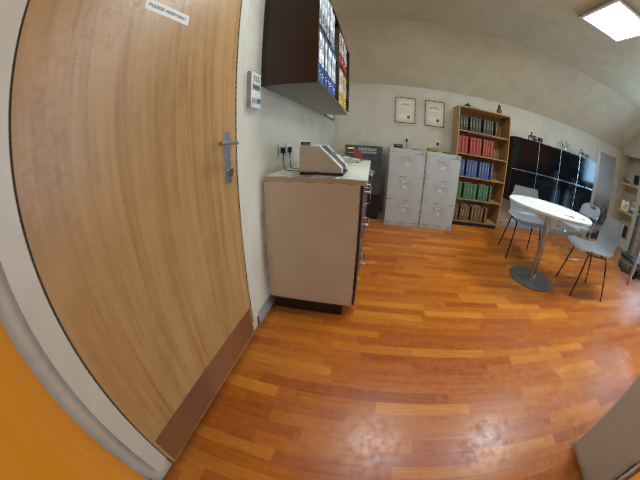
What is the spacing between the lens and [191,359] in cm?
80.9

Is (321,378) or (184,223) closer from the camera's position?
(184,223)

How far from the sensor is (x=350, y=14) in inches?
86.57

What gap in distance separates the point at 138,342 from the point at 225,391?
0.614 metres

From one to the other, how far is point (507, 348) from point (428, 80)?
346.6 centimetres

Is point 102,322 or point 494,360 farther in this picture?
point 494,360

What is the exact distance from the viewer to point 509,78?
2398 millimetres

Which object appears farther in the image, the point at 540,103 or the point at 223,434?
the point at 540,103

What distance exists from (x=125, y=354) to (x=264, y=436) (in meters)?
0.648

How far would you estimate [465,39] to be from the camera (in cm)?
214.2

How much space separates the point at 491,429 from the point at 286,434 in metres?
0.909

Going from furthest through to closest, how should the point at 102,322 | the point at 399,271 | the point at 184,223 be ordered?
1. the point at 399,271
2. the point at 184,223
3. the point at 102,322

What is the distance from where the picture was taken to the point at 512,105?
2.790m

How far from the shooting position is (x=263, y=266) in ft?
4.953

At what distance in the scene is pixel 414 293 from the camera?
1814 millimetres

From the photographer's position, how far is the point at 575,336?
110.3cm

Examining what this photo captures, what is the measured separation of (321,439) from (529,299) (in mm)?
1975

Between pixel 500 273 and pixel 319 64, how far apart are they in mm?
2362

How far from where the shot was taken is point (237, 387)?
1.031 m

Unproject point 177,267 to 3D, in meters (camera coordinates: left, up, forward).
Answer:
(0.466, -0.090, 0.741)

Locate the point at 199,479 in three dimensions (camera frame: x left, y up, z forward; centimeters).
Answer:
(44.8, -89.0, 56.8)

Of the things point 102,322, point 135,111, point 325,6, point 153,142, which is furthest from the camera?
point 325,6

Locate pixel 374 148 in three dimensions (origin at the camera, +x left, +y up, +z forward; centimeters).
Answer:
(-71.6, 120.3, 315.2)
